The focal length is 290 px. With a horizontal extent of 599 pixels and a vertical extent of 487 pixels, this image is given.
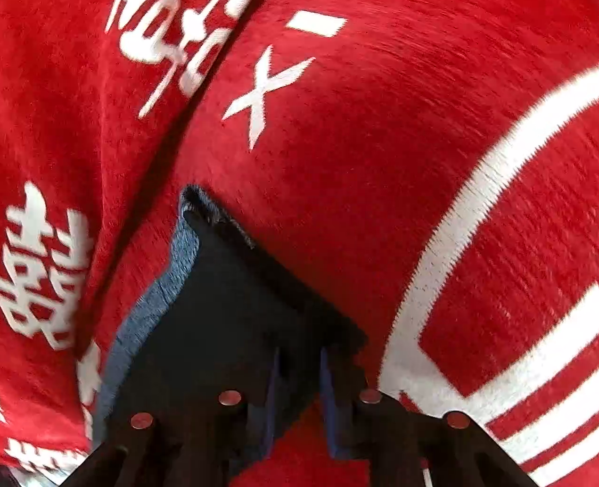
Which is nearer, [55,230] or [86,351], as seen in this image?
[55,230]

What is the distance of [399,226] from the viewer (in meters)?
0.116

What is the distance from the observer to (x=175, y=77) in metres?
0.184

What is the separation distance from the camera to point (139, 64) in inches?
6.48

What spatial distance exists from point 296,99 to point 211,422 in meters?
0.157

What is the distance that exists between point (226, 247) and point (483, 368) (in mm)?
135

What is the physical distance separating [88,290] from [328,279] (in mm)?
278

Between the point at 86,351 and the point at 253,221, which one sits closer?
the point at 253,221

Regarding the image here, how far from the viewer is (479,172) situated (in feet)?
0.308

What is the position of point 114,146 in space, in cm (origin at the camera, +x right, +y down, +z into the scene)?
(-15.1, -8.3, 19.5)

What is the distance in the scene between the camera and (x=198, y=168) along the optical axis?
8.14 inches

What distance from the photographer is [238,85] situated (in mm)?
182

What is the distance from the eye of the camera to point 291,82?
153 millimetres

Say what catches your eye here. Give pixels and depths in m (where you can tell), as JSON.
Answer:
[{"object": "red blanket", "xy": [398, 136], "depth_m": 0.115}, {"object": "pants", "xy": [220, 305]}]

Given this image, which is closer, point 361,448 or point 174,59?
point 361,448

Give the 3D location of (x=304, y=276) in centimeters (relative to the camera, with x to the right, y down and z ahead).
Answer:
(0.3, 1.6, 14.4)

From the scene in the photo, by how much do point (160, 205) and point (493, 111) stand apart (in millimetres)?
251

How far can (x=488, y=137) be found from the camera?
0.091 metres
